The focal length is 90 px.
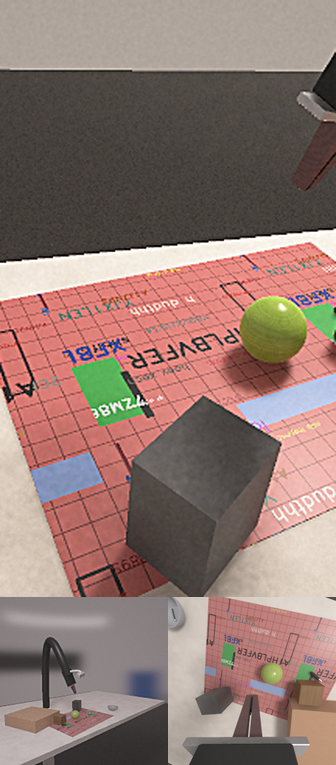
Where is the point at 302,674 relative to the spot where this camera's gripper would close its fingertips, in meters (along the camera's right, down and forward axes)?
(0.141, -0.041, 0.125)

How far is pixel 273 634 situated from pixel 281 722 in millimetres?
279

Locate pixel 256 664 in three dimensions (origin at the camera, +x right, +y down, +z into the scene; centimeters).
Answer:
(1.7, -4.9, 27.8)

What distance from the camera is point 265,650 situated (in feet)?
0.853

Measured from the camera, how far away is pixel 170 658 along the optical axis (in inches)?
14.20

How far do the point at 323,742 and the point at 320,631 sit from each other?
28.0cm

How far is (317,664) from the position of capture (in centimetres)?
23.2

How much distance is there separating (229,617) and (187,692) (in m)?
0.311

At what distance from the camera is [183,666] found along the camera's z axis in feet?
1.167

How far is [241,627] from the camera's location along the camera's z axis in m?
0.262

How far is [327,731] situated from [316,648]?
208 mm

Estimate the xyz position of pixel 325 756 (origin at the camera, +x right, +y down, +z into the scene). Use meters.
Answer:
(0.197, 0.201, 0.230)

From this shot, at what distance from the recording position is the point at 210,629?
28.8 centimetres

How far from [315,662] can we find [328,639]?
2.32 inches

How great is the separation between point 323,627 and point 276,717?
0.287 meters

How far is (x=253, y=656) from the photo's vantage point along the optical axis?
274 millimetres

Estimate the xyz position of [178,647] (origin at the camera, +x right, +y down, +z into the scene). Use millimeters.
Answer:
(-244, -111, 339)

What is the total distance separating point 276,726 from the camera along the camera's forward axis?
0.322 metres

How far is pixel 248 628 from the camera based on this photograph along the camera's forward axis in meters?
0.257
